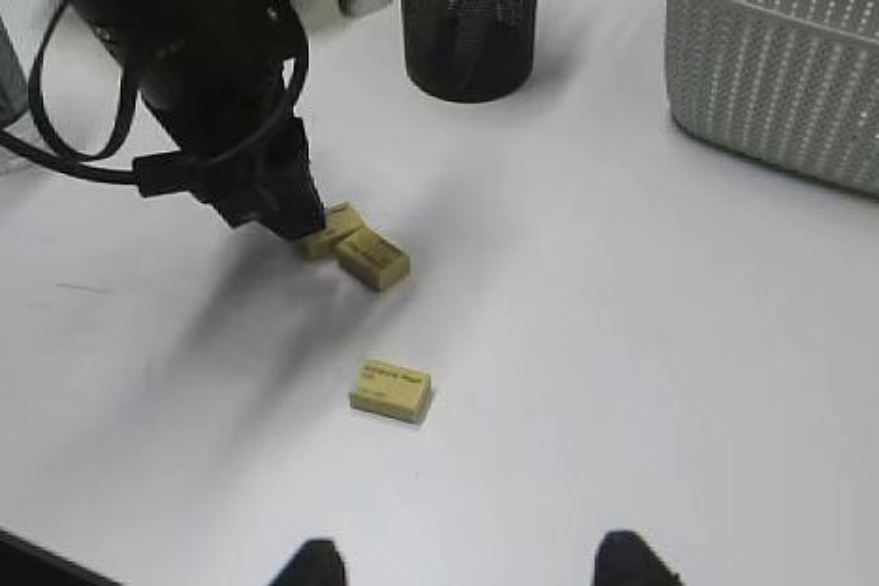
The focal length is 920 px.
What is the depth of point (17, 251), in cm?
44.1
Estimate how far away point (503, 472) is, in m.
0.37
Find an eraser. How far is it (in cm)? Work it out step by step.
Location: (392, 390)
Opposite edges: (358, 382), (427, 400)
Size in pixels = √((427 − 358)² + (400 − 382)²) = 71 px
True size ≈ 3.1 cm
Distance = focal length × true size / size in pixels = 920 × 3.1 / 71 = 40.2 cm
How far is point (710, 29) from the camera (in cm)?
43.7
